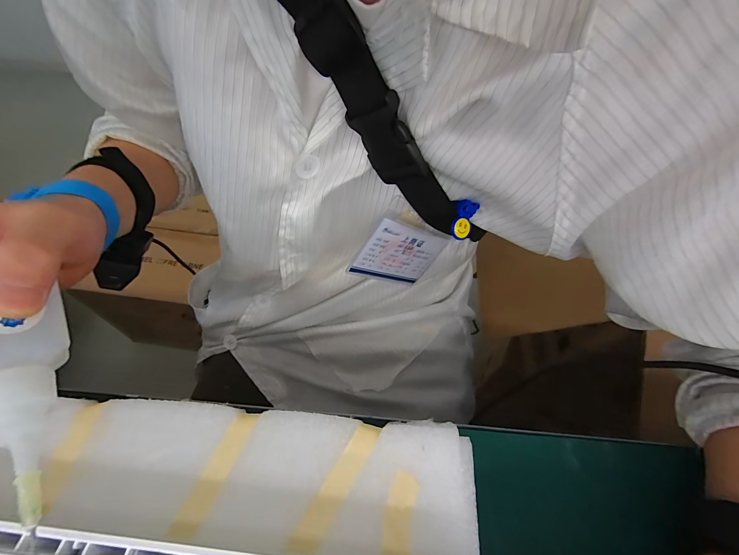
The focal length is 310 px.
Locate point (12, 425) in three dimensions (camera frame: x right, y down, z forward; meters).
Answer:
(-0.137, 0.057, 0.120)

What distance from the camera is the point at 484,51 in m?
0.15

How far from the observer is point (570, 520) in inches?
7.04

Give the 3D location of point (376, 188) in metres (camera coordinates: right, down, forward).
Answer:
(0.006, -0.073, 0.257)

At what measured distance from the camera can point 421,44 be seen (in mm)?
155

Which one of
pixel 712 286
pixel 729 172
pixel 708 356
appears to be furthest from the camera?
pixel 708 356

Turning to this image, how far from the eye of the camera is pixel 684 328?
183 mm

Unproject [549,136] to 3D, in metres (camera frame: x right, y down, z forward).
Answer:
(0.101, -0.079, 0.175)

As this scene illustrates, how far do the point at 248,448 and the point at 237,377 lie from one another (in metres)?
0.27

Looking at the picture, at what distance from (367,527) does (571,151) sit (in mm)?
218

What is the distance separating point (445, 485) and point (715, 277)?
184mm

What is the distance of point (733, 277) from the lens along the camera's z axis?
16.7cm

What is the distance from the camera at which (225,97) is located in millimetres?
192

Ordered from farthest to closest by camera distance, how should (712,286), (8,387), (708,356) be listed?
(708,356) > (712,286) > (8,387)

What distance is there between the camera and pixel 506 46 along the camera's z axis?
0.476 ft

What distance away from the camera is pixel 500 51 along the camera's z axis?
5.78 inches

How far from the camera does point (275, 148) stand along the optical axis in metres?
0.22

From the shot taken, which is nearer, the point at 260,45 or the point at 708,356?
the point at 260,45

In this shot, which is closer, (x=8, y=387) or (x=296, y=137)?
(x=8, y=387)

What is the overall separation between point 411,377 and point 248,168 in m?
0.31

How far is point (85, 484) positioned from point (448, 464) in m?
0.17

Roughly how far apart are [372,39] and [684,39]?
0.458ft

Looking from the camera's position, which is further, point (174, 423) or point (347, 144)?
point (347, 144)
